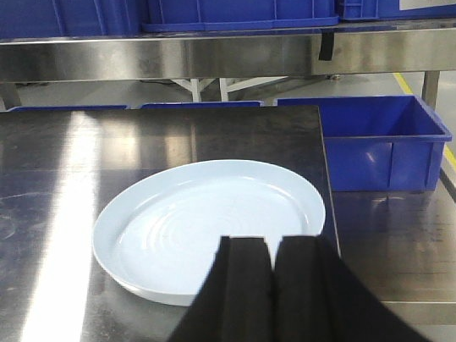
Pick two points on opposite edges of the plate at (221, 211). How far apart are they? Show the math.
Real size ≈ 18.1 cm
Opposite edges: (108, 272), (294, 172)
Size in the image = √((294 − 108)² + (272 − 172)²) = 211 px
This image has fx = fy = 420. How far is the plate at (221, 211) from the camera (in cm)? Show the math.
Distance from the camera = focal length × real size ÷ size in the image = 420 × 18.1 ÷ 211 = 36.0 cm
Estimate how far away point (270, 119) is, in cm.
58.1
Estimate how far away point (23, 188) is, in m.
0.442
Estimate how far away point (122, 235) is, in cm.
34.8
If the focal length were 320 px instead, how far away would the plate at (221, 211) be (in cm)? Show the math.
Distance from the camera = focal length × real size ÷ size in the image = 320 × 18.1 ÷ 211 = 27.5 cm
